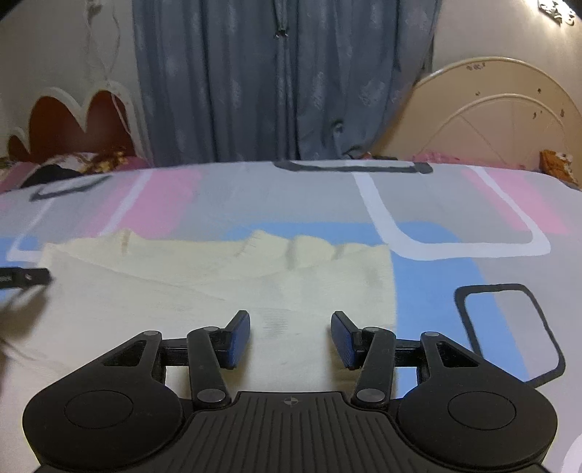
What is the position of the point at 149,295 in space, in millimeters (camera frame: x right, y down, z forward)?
(-118, 37, 205)

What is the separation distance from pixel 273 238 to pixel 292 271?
4.7 cm

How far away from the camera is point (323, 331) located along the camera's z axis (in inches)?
6.83

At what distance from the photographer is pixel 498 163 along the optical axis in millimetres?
1105

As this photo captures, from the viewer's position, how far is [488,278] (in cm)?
20.7

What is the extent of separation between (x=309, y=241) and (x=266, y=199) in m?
0.100

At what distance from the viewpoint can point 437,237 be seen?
252 millimetres

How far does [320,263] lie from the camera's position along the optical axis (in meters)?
0.223

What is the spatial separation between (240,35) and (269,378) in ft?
3.973

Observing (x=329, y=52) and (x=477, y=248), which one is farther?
(x=329, y=52)

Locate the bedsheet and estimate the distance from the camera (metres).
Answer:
[437, 204], 0.297 metres

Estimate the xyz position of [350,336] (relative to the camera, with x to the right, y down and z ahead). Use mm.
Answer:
(24, 34, 104)

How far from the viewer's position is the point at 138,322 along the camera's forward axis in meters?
0.184

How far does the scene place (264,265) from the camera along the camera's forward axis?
0.227 meters

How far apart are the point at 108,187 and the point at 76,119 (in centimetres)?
126.5

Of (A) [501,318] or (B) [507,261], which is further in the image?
(B) [507,261]

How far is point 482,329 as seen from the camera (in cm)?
17.0
